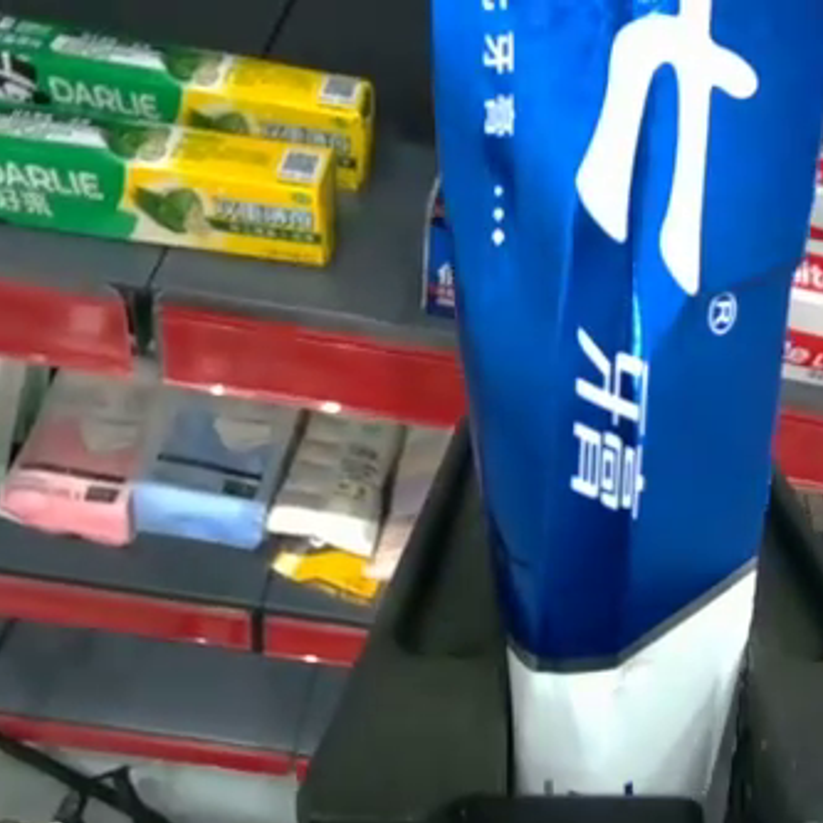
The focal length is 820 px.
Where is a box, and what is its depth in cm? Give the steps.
Location: (107, 176)
Edges: (105, 235), (120, 120)
Apparent span = √((120 − 105)² + (235 − 120)²) = 116 px
True span ≈ 5.3 cm
Depth = focal length × true span ÷ apparent span = 820 × 5.3 ÷ 116 = 37.5 cm
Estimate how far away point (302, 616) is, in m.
0.738
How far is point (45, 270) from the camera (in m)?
0.382
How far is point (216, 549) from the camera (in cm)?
74.8
